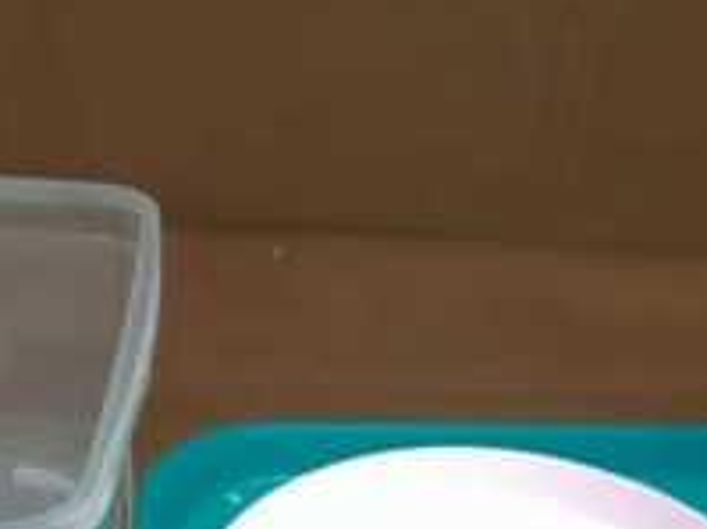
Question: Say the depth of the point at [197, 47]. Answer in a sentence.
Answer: The point at [197, 47] has a depth from the camera of 0.584 m.

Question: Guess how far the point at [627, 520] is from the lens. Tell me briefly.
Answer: The point at [627, 520] is at a depth of 0.377 m.

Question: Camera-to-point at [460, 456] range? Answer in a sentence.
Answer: The camera is separated from the point at [460, 456] by 0.390 m.

